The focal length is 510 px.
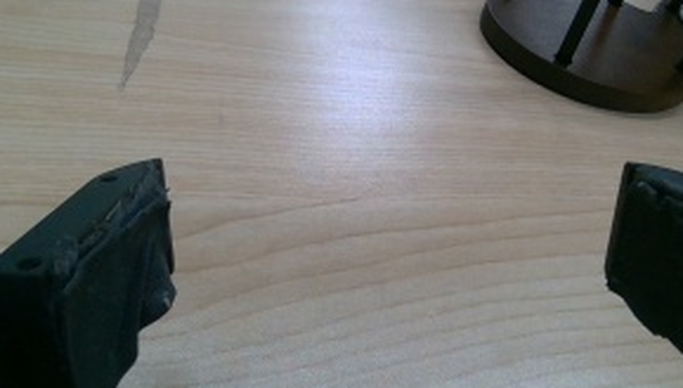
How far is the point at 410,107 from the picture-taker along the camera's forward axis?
0.203 m

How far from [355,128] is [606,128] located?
11.1 cm

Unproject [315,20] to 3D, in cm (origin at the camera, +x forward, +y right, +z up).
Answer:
(23.7, -1.2, 8.1)

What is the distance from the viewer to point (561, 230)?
170mm

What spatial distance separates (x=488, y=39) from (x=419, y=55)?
1.67 inches

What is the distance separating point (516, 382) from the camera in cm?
13.1

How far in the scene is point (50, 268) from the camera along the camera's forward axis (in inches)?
2.41

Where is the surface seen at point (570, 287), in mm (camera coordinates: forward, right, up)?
(154, 69, -28)

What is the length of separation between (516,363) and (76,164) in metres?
0.138

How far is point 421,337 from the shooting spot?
135 millimetres

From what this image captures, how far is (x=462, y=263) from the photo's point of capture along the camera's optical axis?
15.4 centimetres

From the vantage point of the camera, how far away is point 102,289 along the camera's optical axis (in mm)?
71

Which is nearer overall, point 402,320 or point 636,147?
point 402,320

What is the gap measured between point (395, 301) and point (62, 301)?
0.094 m

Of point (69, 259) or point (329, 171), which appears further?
point (329, 171)

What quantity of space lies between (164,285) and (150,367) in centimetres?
3.6

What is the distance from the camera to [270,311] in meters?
0.133

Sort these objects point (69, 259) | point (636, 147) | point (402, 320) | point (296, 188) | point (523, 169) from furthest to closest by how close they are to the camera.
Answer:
point (636, 147) > point (523, 169) > point (296, 188) > point (402, 320) > point (69, 259)

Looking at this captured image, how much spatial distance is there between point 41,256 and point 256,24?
0.184 metres

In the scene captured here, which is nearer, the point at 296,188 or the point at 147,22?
the point at 296,188

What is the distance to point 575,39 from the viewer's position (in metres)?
0.219

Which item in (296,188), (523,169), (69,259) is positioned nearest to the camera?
(69,259)

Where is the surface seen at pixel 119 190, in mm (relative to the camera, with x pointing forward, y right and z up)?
(81, -35, 1)
